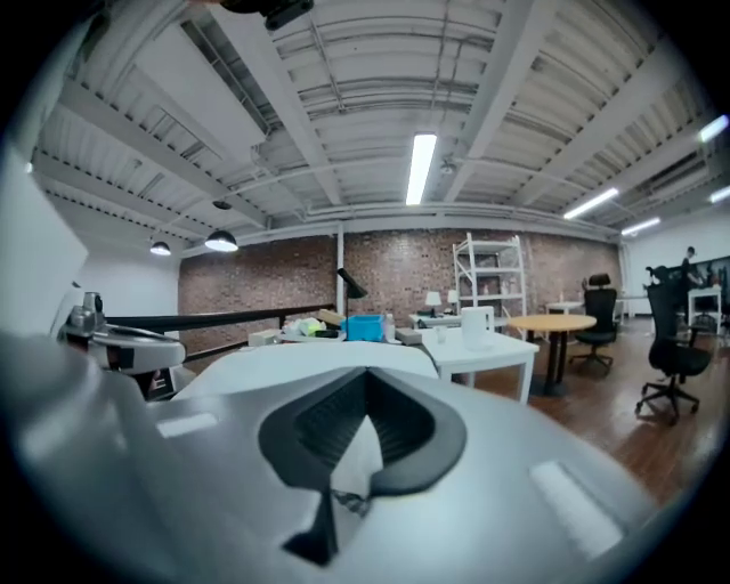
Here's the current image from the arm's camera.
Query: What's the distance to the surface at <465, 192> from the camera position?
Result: Close to 2712 mm.
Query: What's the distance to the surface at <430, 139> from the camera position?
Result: Close to 1180 mm.
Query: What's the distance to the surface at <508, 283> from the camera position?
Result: Close to 2334 mm.
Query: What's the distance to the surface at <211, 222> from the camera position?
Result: Close to 3395 mm.
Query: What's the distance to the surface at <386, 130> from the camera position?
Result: Close to 1636 mm.
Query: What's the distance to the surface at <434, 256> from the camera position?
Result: Close to 3058 mm.
